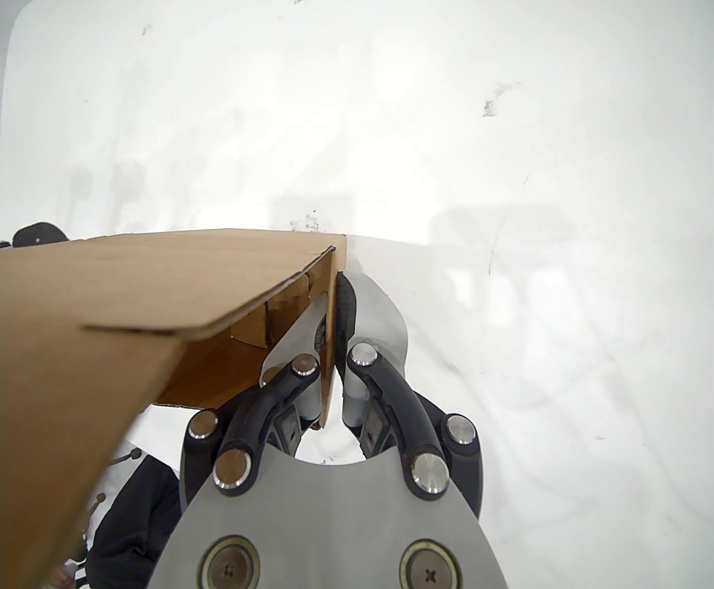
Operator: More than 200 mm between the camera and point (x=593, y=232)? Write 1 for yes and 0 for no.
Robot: 0
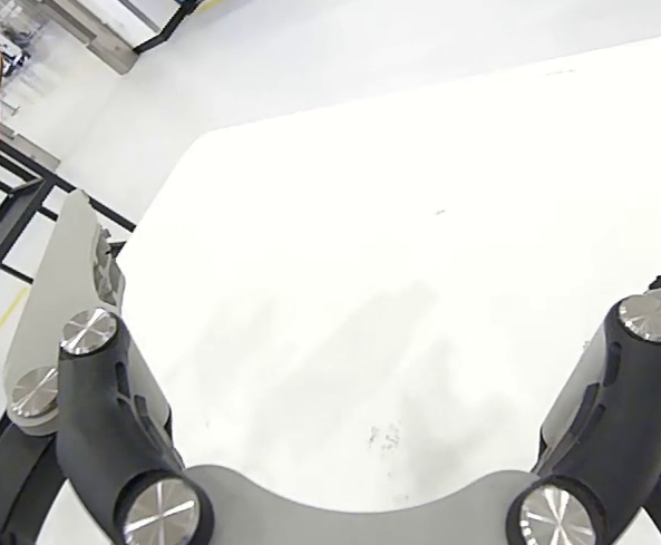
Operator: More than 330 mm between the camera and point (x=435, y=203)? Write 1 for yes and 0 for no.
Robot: 1
